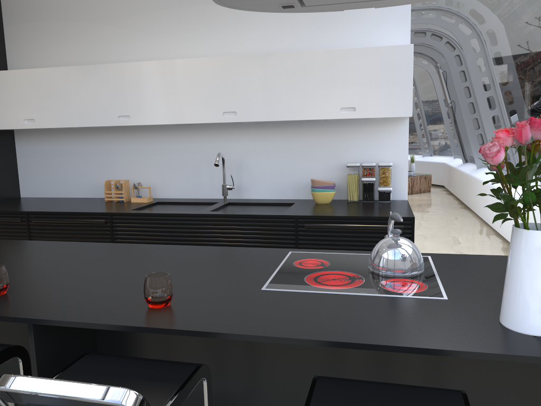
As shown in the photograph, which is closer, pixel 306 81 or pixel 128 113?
pixel 306 81

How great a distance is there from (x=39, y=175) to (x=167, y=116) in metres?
1.67

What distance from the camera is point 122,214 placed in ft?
11.7

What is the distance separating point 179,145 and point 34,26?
1.81m

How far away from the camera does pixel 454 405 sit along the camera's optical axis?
1.15m

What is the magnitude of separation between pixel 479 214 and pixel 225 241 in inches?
212

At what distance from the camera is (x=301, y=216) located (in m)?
3.25

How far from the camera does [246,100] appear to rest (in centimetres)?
370

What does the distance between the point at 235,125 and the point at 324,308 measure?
2.83 metres

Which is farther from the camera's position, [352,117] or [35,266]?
[352,117]

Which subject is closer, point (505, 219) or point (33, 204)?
point (505, 219)

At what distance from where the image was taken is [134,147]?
4.35 meters

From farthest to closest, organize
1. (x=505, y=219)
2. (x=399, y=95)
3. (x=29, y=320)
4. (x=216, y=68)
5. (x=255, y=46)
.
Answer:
(x=255, y=46)
(x=216, y=68)
(x=399, y=95)
(x=29, y=320)
(x=505, y=219)

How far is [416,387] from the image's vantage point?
124 cm

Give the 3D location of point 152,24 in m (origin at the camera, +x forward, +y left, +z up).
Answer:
(4.14, 1.04, 1.58)

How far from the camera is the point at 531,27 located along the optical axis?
4976 mm

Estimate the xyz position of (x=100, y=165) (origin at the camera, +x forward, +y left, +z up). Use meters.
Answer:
(4.45, 1.61, 0.35)

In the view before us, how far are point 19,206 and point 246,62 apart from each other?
7.52 feet

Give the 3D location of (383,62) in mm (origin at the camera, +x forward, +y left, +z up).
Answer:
(3427, -825, 1030)

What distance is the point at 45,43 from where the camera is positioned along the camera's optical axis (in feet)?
14.4

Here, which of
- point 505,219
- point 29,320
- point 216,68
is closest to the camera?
point 505,219

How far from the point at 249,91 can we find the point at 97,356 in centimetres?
263

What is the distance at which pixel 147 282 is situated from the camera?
153 cm
